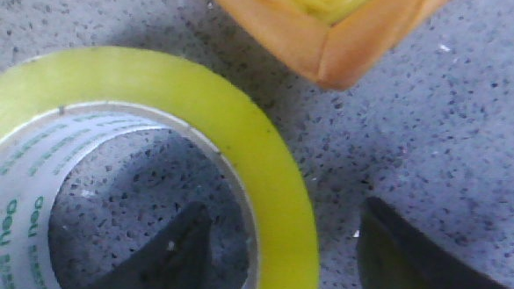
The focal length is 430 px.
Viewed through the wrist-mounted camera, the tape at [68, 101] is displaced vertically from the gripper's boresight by 4 centimeters up.
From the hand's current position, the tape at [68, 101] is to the left.
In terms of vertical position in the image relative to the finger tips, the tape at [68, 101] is further up.
